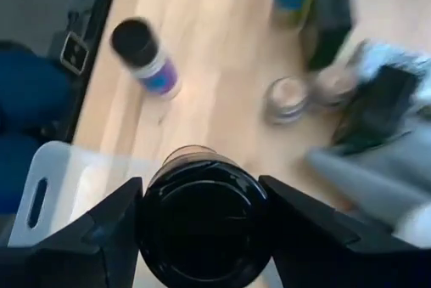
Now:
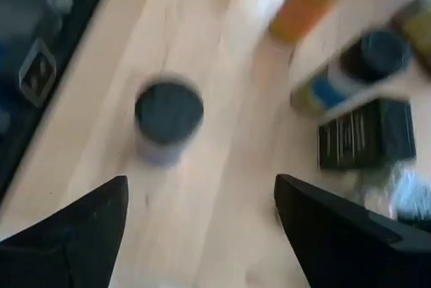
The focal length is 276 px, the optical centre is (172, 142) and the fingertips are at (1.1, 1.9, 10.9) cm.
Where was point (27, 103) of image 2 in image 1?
[72, 74]
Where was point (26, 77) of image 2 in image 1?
[66, 55]
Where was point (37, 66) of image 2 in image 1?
[73, 48]
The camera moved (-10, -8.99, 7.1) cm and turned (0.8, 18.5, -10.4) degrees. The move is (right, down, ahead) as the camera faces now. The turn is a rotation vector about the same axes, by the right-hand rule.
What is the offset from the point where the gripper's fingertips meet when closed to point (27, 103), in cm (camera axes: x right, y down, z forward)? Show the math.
Match in image 1: (72, 74)
Lens distortion: small
Corrected for the turn = (72, 74) rotated by (-0.8, -18.5, 10.4) degrees = (-28, 37)
Parallax in y = 37 - 103 = -66 px
Pixels from centre = 37 - 142 = -105 px
Depth = (focal length × move down - pixels from centre × move ahead) / parallax = (276 × (-8.99) - (-105) × 7.1) / (-66) = (-2481.24 - (-745.5)) / (-66) = -1735.74 / (-66) = 26.3 cm
Right of the camera = (x - centre x) × depth / focal length = (27 - 172) × 26.3 / 276 = -13.8 cm
Down from the camera = (y - centre y) × depth / focal length = (103 - 142) × 26.3 / 276 = -3.7 cm
From the fingertips = (right, down, depth) - fingertips = (-13.8, -3.7, 26.3) - (1.1, 1.9, 10.9) = (-14.9, -5.6, 15.4) cm
Is that point where the fingertips would close? no
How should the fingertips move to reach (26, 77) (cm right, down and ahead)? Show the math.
Match in image 1: (66, 55)
Lens distortion: small
Corrected for the turn = (66, 55) rotated by (-0.8, -18.5, 10.4) degrees = (-31, 13)
Parallax in y = 13 - 77 = -64 px
Pixels from centre = 13 - 142 = -129 px
Depth = (focal length × move down - pixels from centre × move ahead) / parallax = (276 × (-8.99) - (-129) × 7.1) / (-64) = (-2481.24 - (-915.9)) / (-64) = -1565.34 / (-64) = 24.5 cm
Right of the camera = (x - centre x) × depth / focal length = (26 - 172) × 24.5 / 276 = -13.0 cm
Down from the camera = (y - centre y) × depth / focal length = (77 - 142) × 24.5 / 276 = -5.8 cm
From the fingertips = (right, down, depth) - fingertips = (-13.0, -5.8, 24.5) - (1.1, 1.9, 10.9) = (-14.1, -7.7, 13.6) cm
Is that point where the fingertips would close? no
